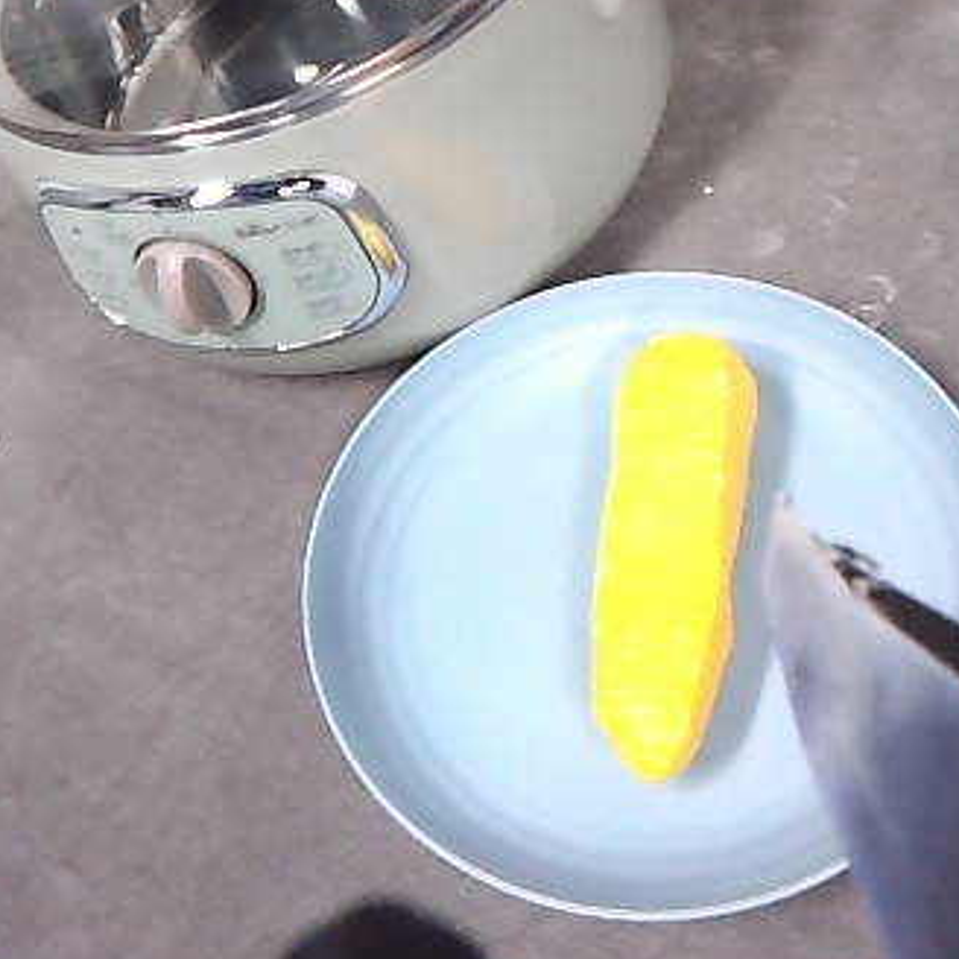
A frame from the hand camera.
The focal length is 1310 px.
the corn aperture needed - 3.5 cm
